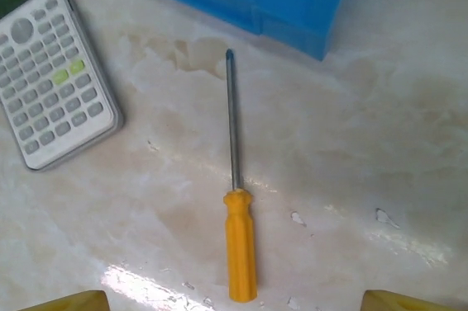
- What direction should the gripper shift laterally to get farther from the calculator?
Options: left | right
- right
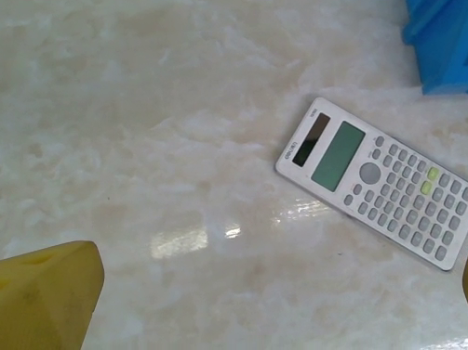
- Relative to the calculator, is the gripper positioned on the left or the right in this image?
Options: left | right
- left
